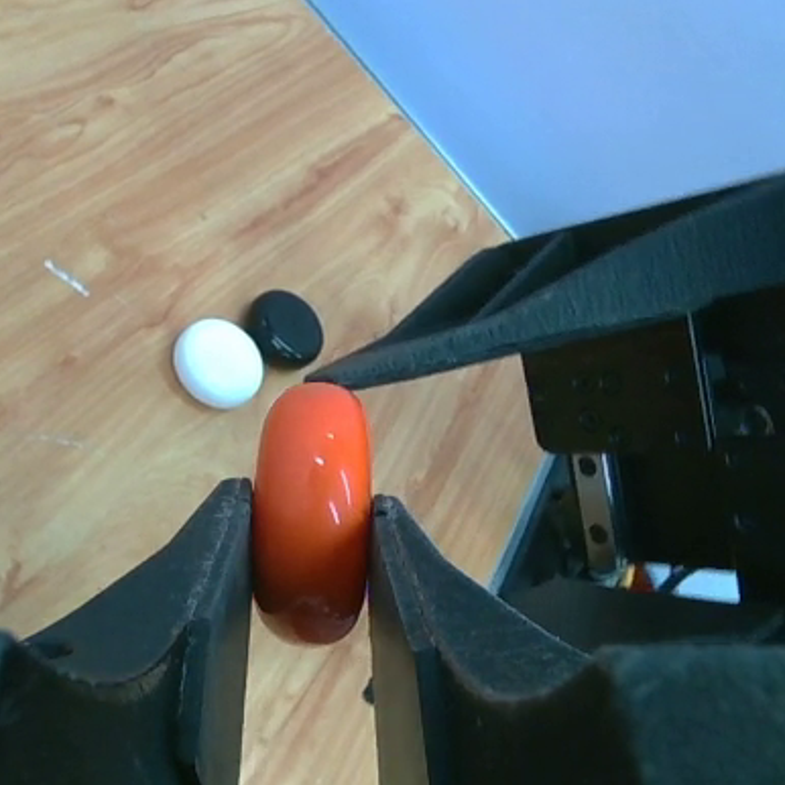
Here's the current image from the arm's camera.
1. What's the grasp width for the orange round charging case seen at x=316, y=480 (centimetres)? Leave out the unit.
2.0
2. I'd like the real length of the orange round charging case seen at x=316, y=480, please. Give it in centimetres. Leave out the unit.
4.6
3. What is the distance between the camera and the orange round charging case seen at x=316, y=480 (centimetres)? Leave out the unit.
12.9
